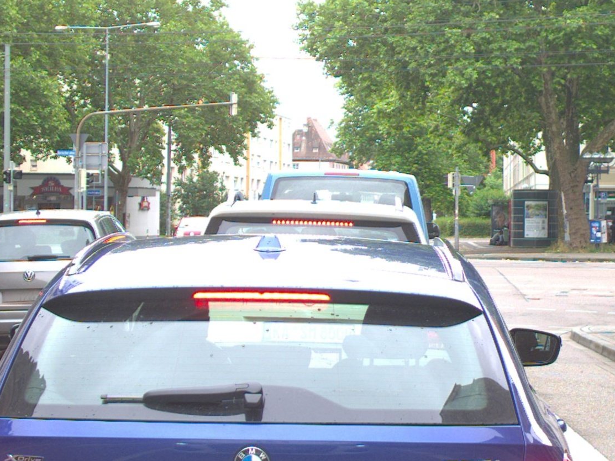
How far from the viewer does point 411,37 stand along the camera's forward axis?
70.4 m

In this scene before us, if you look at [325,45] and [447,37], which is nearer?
[447,37]

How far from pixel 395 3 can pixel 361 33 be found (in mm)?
1878

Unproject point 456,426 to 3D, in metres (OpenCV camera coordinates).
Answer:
(0.35, 0.46, 4.47)

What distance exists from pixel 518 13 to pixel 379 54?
6606 millimetres

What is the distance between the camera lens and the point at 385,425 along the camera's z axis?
14.4 ft

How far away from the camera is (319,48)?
244 feet

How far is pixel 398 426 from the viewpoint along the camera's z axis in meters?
4.46

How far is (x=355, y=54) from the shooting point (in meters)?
72.3

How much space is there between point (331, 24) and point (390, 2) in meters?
2.95

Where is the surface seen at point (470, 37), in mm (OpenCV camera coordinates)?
(5884, -6942, 68253)

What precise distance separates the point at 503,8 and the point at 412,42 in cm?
357

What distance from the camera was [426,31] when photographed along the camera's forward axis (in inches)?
2797

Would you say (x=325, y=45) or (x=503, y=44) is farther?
(x=325, y=45)

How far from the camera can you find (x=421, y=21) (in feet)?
234

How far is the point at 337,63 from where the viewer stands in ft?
245

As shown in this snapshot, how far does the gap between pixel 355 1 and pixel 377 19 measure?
112 centimetres

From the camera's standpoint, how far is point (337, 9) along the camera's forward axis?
2877 inches

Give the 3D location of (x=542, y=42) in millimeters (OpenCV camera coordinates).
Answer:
(8557, -6785, 68712)

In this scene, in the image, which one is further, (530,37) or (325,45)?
(325,45)

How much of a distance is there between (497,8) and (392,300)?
66.3 m
